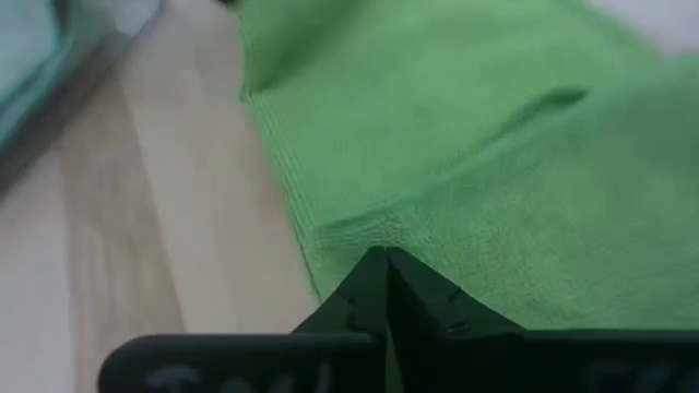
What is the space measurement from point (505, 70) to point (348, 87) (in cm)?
6.8

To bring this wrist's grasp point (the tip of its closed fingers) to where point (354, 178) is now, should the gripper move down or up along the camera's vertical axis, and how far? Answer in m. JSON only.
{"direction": "up", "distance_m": 0.026}

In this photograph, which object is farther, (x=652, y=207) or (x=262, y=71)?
(x=262, y=71)

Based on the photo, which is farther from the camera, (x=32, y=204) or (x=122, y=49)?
(x=122, y=49)

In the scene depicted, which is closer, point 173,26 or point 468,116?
point 468,116

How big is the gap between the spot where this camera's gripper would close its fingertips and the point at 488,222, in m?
0.037

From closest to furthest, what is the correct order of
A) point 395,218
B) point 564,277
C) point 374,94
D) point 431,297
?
point 431,297, point 564,277, point 395,218, point 374,94

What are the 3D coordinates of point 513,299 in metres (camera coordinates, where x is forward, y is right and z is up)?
(0.103, 0.048, -0.030)

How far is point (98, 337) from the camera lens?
5.48 inches

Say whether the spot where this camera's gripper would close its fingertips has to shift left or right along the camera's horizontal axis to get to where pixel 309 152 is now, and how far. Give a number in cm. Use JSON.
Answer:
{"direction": "left", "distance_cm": 2.8}

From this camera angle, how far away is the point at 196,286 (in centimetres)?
14.0

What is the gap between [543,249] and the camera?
0.350 feet

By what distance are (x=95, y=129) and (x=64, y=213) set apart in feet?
0.189

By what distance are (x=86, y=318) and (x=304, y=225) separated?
0.330 ft

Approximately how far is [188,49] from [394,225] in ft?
0.628

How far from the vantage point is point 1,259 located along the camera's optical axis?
175mm

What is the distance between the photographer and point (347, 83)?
0.165m

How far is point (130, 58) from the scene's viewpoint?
9.44 inches

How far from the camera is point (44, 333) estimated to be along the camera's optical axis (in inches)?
5.78

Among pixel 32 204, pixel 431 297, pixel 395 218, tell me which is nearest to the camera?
pixel 431 297

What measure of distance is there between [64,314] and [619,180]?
21.7cm

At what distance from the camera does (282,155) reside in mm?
155

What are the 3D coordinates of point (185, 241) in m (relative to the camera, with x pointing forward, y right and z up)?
(0.152, -0.071, -0.019)

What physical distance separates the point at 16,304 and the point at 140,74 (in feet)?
0.478

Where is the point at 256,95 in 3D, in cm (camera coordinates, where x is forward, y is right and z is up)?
(17.8, -4.7, 5.2)

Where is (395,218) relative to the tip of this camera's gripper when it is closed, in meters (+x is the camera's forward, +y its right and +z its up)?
(0.013, 0.005, 0.011)

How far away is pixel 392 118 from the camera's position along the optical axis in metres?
0.149
